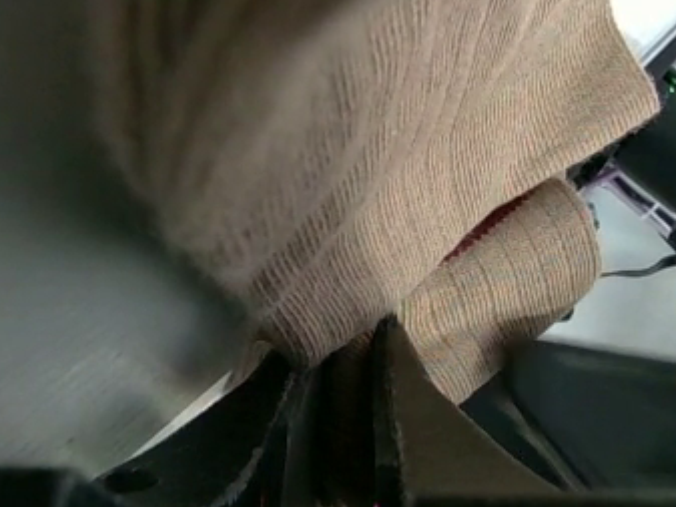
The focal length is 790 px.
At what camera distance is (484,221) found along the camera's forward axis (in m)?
0.152

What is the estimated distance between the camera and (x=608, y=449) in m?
0.156

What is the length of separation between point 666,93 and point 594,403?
0.338 metres

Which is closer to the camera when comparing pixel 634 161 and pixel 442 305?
pixel 442 305

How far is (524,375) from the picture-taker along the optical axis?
15.7 cm

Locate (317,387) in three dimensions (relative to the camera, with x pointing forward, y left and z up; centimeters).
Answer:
(11.5, 0.3, -2.0)

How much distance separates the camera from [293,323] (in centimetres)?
11.6

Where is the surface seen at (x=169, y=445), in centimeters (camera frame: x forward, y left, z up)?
(8.8, 1.8, -2.1)

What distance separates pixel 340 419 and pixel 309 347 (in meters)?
0.013

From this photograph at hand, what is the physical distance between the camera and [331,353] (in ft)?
0.403

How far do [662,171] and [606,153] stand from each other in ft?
0.112

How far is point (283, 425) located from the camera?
0.304 ft

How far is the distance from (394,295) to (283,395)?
0.036 m

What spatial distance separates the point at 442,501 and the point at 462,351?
0.126 m

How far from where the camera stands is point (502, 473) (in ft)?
0.256

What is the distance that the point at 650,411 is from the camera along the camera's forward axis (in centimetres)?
15.9

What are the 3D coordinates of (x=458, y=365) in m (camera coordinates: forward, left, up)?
(0.160, -0.025, -0.023)

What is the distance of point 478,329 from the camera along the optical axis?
15.7 centimetres
